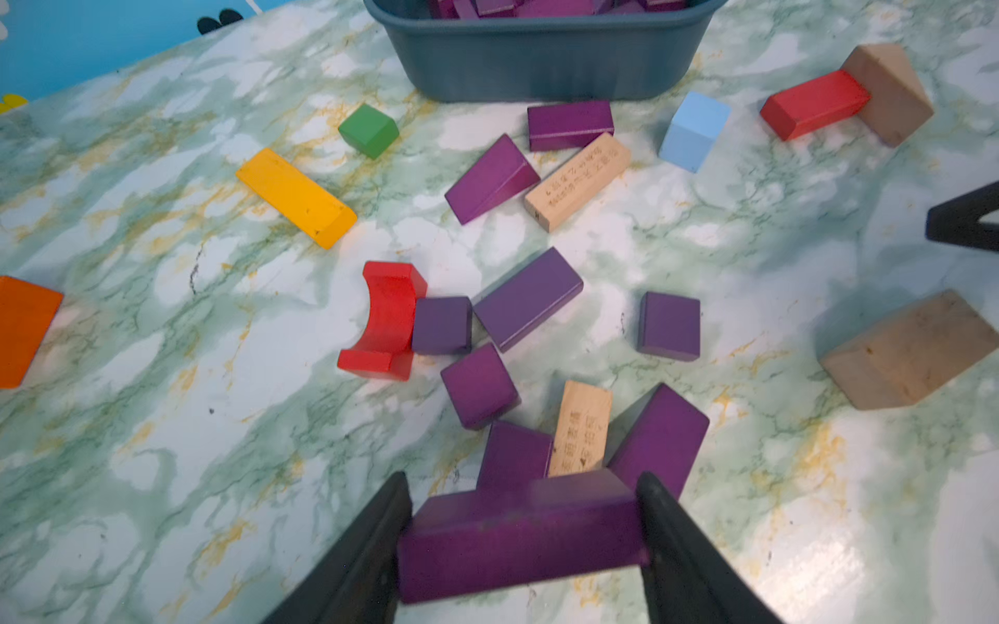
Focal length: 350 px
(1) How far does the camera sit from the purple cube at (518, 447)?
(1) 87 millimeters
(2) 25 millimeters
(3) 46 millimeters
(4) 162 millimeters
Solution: 4
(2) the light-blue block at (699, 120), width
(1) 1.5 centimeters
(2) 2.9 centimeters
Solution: 2
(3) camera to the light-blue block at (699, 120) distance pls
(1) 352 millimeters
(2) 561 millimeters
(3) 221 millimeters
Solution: 3
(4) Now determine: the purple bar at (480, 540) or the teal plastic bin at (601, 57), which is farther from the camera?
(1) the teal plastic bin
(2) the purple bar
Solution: 1
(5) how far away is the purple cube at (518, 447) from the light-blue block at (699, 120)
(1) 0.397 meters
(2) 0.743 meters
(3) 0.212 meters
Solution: 3
